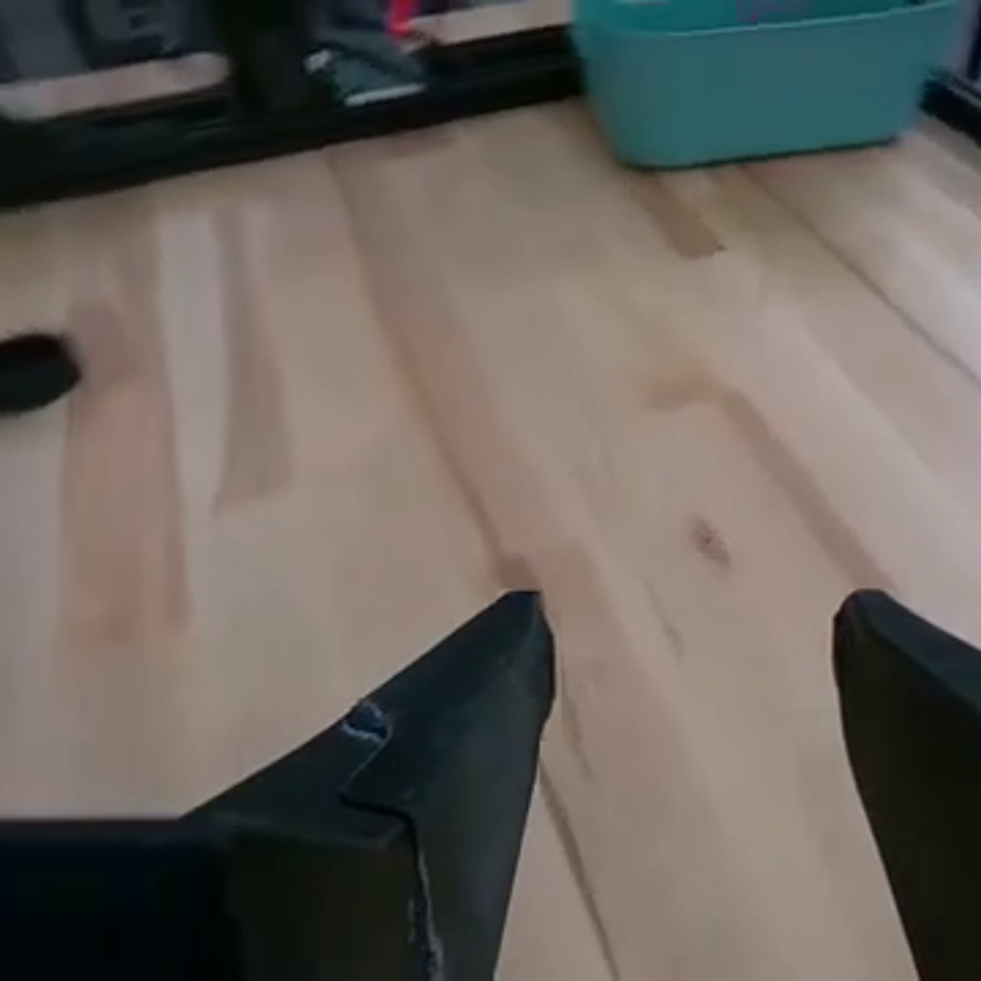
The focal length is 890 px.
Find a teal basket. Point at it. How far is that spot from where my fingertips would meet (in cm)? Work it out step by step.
Where the fingertips would meet: at (707, 634), depth ≈ 10.9 cm
Teal basket: at (726, 80), depth ≈ 45.6 cm
Forward = object depth - fingertip depth = 45.6 - 10.9 = 34.7 cm
Right of the fingertips ≈ 4.3 cm
Down from the fingertips ≈ -22.6 cm
Straight-line distance = sqrt(forward^2 + right^2 + down^2) = sqrt(34.7^2 + 4.3^2 + (-22.6)^2) = 41.6 cm
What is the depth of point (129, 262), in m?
0.45
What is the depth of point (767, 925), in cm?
22.3
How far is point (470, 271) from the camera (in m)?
0.43
